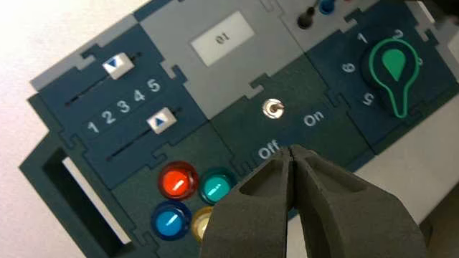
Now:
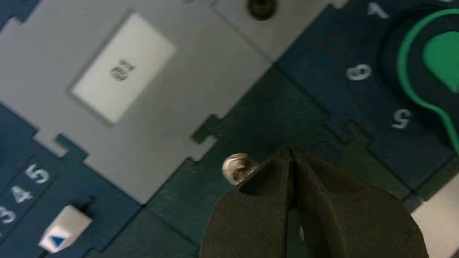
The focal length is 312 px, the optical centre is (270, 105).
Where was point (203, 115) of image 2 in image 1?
[259, 72]
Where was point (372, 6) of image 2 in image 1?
[360, 35]
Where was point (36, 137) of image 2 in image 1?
[161, 63]
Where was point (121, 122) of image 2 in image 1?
[212, 67]
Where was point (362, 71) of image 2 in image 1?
[350, 67]
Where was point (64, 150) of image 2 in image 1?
[174, 75]
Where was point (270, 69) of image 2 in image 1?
[302, 55]
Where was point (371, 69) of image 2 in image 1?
[355, 67]
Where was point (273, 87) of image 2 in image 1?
[301, 65]
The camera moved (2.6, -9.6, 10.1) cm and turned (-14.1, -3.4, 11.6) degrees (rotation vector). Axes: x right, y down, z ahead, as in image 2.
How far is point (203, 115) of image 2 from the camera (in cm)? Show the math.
Match in image 1: (259, 72)
Lens distortion: small
Without the rotation = (259, 72) rotated by (14.1, 3.4, -11.6) degrees = (263, -8)
Parallax in y = -8 - 115 = -123 px
Pixels from centre = -8 - 105 = -113 px
Depth = (focal length · move down - pixels from centre · move ahead) / parallax = (312 · (-9.6) - (-113) · 10.1) / (-123) = (-2995.2 - (-1141.3)) / (-123) = -1853.9 / (-123) = 15.1 cm
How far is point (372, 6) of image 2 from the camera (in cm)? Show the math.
Match in image 1: (360, 35)
Lens distortion: small
Without the rotation = (360, 35) rotated by (14.1, 3.4, -11.6) degrees = (364, -76)
Parallax in y = -76 - 6 = -82 px
Pixels from centre = -76 - 105 = -181 px
Depth = (focal length · move down - pixels from centre · move ahead) / parallax = (312 · (-9.6) - (-181) · 10.1) / (-82) = (-2995.2 - (-1828.1)) / (-82) = -1167.1 / (-82) = 14.2 cm
